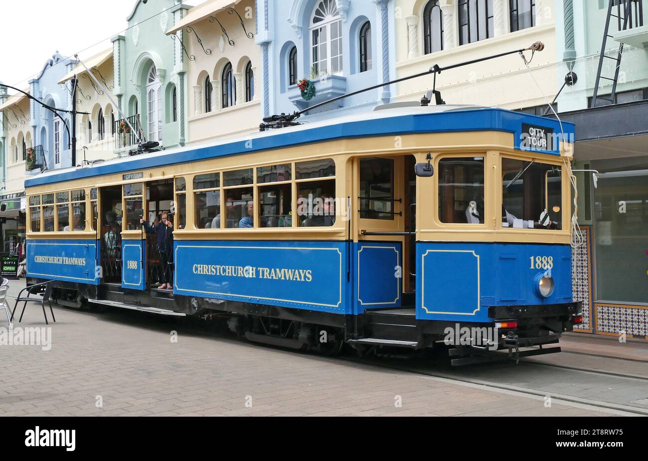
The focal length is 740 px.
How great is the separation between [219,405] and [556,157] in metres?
5.31

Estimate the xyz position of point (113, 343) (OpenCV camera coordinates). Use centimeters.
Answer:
(-332, 178, 1175)

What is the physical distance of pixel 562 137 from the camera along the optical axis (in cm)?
955

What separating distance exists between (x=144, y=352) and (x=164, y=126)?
52.5ft

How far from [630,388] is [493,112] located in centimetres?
344

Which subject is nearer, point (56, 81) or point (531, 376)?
point (531, 376)

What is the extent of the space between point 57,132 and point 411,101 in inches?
1114

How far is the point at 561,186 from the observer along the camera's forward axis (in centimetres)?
947

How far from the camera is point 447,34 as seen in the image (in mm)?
15320

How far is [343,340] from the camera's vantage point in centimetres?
995

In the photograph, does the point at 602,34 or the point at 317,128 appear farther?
the point at 602,34

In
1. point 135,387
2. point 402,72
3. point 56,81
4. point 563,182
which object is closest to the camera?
point 135,387

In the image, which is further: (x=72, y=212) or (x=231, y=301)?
(x=72, y=212)

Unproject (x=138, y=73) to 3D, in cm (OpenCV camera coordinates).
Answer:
(-665, -564, 2667)

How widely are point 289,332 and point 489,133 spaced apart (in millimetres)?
4283

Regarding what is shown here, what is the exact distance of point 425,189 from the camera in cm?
884

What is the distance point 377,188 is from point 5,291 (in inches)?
303

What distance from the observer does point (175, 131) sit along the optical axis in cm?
2494

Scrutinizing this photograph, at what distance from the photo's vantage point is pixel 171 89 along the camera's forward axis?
2547 cm

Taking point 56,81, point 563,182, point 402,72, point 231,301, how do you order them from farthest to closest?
point 56,81 → point 402,72 → point 231,301 → point 563,182

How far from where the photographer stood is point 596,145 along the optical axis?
11.0 m

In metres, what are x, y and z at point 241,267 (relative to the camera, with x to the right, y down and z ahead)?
(-1.26, 0.57, 11.30)

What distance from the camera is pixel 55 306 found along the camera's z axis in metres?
18.8
